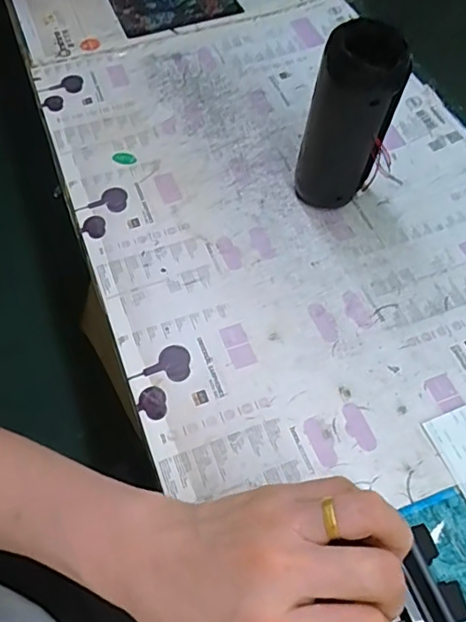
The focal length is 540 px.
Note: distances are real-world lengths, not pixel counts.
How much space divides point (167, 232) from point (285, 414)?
0.634ft

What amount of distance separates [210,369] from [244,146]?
0.244 m

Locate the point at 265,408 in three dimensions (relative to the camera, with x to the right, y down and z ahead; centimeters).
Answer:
(2.3, 7.0, 39.0)

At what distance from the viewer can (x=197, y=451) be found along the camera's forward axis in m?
0.372

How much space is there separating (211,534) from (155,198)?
326mm

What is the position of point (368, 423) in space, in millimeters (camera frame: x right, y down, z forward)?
(96, 81, 384)

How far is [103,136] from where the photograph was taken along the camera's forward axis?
542 mm

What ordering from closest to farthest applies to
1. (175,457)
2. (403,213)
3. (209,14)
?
(175,457)
(403,213)
(209,14)

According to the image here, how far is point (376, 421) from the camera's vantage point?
38.5 cm

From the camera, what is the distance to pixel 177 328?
0.423 meters

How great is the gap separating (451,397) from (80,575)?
0.907ft

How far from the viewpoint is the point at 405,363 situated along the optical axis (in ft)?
1.345

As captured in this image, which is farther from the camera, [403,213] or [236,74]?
[236,74]

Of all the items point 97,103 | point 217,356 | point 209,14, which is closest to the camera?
point 217,356

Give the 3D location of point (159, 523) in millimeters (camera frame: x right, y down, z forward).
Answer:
(-37, 108, 273)

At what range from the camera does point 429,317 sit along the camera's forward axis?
43.1 cm

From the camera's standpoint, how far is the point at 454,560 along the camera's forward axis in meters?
0.339

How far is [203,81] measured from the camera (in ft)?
1.925

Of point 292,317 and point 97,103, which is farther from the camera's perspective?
point 97,103

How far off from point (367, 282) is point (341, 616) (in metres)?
0.277

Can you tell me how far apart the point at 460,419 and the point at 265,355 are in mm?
146

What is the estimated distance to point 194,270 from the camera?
1.492 feet

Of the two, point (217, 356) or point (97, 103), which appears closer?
point (217, 356)
